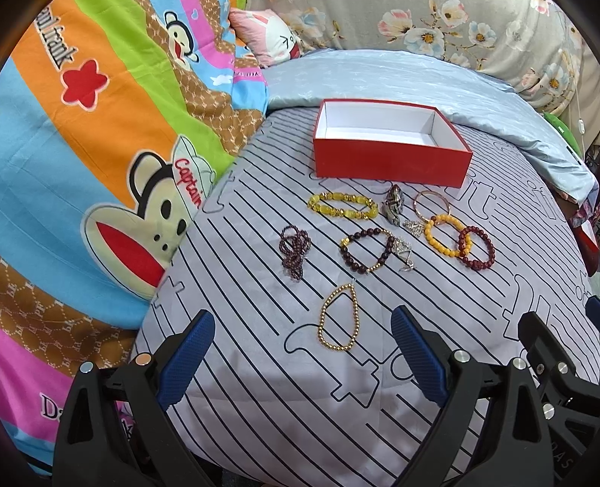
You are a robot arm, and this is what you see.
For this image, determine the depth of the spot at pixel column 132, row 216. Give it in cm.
21.2 centimetres
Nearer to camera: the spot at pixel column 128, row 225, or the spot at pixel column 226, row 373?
the spot at pixel column 226, row 373
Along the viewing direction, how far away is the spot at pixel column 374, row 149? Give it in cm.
27.1 centimetres
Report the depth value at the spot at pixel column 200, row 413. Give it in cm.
15.5 centimetres
